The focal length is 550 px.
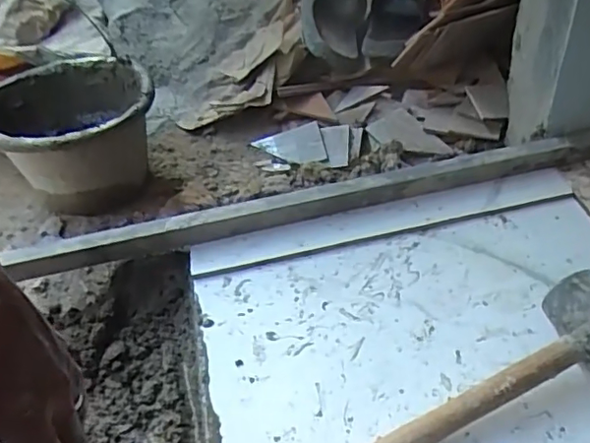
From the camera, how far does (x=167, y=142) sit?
0.992 metres

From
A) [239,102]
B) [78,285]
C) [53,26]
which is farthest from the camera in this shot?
[53,26]

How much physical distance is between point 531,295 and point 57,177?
0.634 metres

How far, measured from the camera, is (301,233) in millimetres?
704

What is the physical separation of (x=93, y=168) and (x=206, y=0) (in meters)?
0.652

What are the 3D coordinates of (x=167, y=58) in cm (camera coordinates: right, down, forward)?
(-26.4, -33.9, 115.0)

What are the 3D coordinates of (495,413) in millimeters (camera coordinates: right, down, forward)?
(191, 183, 522)

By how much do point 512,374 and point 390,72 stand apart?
0.631 meters

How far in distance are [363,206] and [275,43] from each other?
459mm

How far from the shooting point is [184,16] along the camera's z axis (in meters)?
1.275

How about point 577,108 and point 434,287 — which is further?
point 577,108

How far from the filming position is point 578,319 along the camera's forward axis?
51.2 centimetres

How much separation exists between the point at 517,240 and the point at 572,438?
0.244 meters

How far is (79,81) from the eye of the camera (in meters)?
0.907

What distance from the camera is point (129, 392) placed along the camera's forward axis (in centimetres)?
62.6

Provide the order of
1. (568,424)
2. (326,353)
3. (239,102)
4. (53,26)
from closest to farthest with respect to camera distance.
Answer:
(568,424), (326,353), (239,102), (53,26)

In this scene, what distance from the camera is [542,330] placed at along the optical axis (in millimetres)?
586

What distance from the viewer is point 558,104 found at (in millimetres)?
708

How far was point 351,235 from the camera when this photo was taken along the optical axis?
0.699 meters

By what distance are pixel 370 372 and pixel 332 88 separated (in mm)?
606

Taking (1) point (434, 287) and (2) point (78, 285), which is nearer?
(1) point (434, 287)

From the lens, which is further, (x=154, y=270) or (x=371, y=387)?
(x=154, y=270)

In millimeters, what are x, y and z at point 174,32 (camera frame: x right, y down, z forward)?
(-268, -422, 1233)
